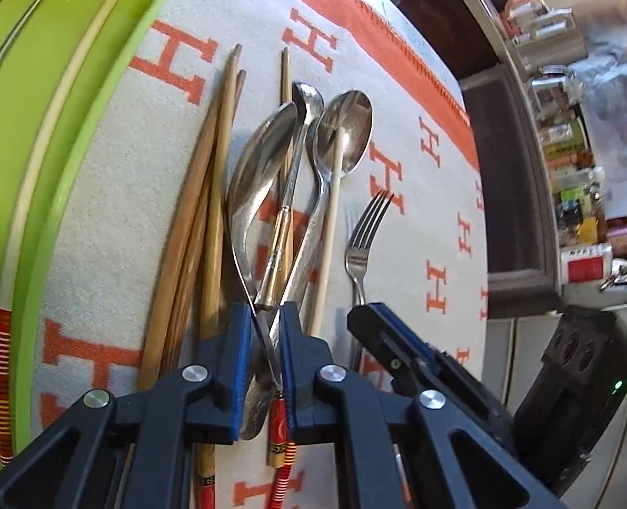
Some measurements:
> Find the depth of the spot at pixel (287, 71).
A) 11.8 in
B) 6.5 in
B)
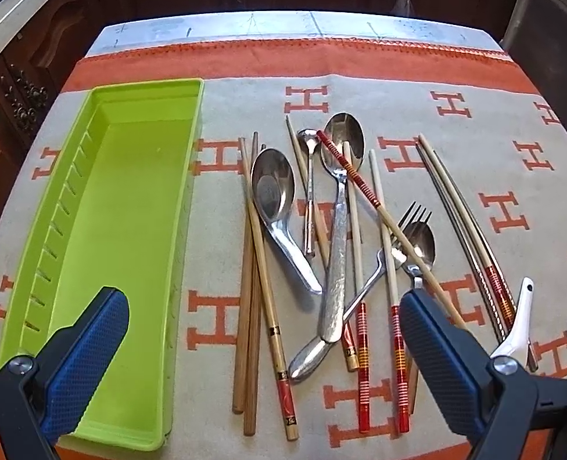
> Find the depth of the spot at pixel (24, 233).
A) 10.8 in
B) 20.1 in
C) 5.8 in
A)
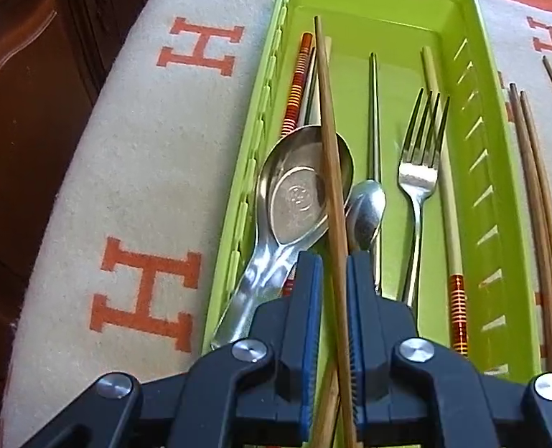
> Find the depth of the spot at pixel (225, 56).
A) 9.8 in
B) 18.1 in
A)
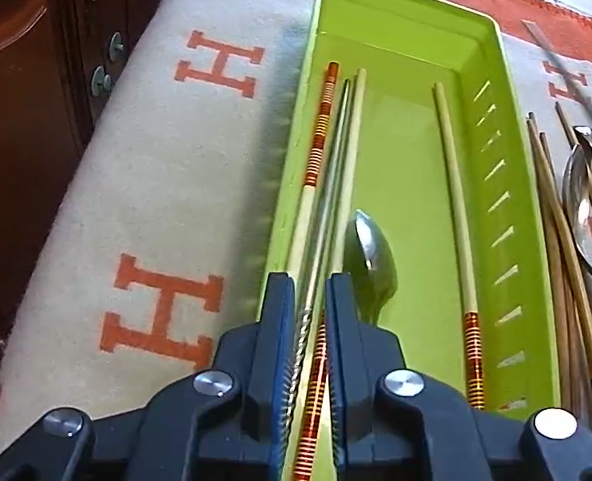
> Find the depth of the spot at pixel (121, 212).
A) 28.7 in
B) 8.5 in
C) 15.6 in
B)
